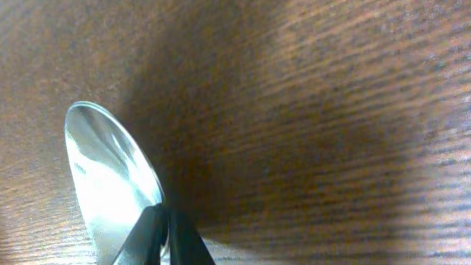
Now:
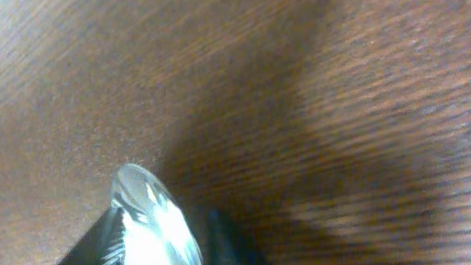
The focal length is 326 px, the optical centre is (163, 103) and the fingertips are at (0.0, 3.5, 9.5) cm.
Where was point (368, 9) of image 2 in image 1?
out of view
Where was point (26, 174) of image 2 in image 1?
[41, 123]
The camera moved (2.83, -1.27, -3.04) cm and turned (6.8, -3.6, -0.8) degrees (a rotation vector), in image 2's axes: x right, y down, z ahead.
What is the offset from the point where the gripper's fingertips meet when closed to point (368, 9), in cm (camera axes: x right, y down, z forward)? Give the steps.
Same point in image 1: out of view, so can't triangulate
Depth by eye ≈ 7.6 cm
Right of the camera = (x − centre x) × depth ÷ focal length = (368 − 163) × 7.6 ÷ 326 = 4.8 cm
Down from the camera = (y − centre y) × depth ÷ focal length = (9 − 103) × 7.6 ÷ 326 = -2.2 cm
From the fingertips = (right, down, depth) − fingertips = (4.8, -2.2, 7.6) − (0.0, 3.5, 9.5) = (4.8, -5.7, -1.9) cm
Would the fingertips close on that exact spot? no
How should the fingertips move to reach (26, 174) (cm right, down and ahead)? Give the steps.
Same point in image 1: (41, 123)
Lens distortion: small
Corrected for the turn = (41, 123) rotated by (-6.8, 3.6, 0.8) degrees = (62, 160)
Disparity in x = 62 − 26 = 36 px
Pixels from centre = 62 − 163 = -101 px
Depth = (focal length × move right − pixels from centre × move ahead) ÷ disparity = (326 × 2.83 − (-101) × (-3.04)) ÷ 36 = (922.58 − 307.04) ÷ 36 = 615.54 ÷ 36 = 17.1 cm
Right of the camera = (x − centre x) × depth ÷ focal length = (26 − 163) × 17.1 ÷ 326 = -7.2 cm
Down from the camera = (y − centre y) × depth ÷ focal length = (174 − 103) × 17.1 ÷ 326 = 3.7 cm
From the fingertips = (right, down, depth) − fingertips = (-7.2, 3.7, 17.1) − (0.0, 3.5, 9.5) = (-7.2, 0.2, 7.6) cm
Would the fingertips close on that exact spot? no
